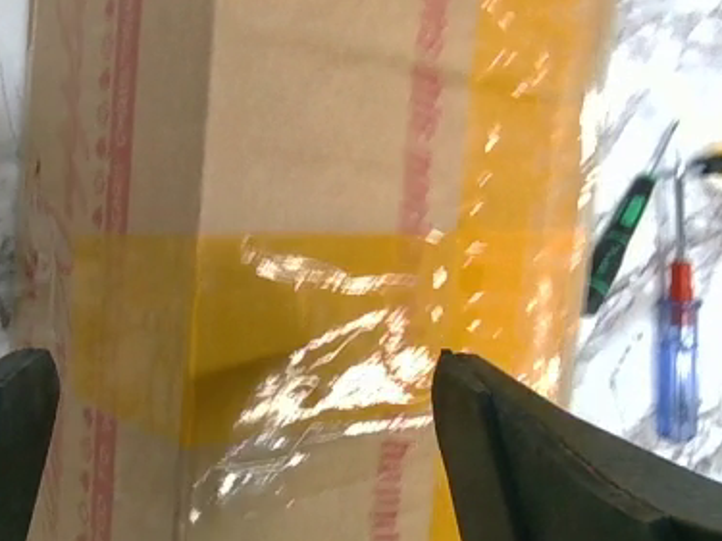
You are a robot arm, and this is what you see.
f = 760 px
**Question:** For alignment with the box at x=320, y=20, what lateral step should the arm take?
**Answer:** 1.6 cm right, more or less.

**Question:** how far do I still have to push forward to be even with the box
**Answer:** Roughly 6.0 cm ahead of the tips.

